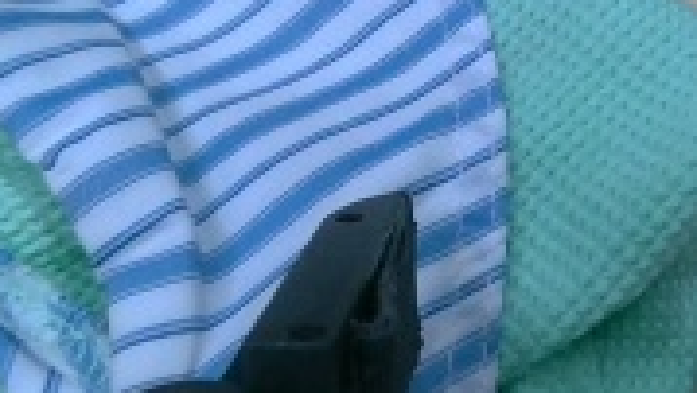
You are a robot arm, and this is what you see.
Question: Depth to the striped cloth at pixel x=220, y=79, please.
Answer: Approximately 12.7 cm

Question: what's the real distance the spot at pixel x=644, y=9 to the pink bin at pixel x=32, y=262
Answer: The camera can't see the pink bin from here.

